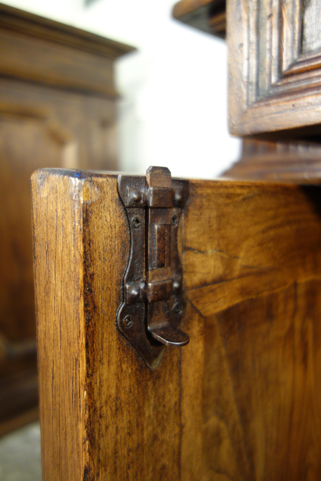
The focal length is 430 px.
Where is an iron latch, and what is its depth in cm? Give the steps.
Pixel: (153, 263)
Edge pixels: (153, 167), (153, 367)
Span in pixels = 367 - 167 = 200 px
Real span: about 9.3 cm
Depth = focal length * real span / span in pixels = 430 * 9.3 / 200 = 20.0 cm
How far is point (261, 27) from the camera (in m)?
0.239
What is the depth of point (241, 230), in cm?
25.4
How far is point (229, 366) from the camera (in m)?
0.259
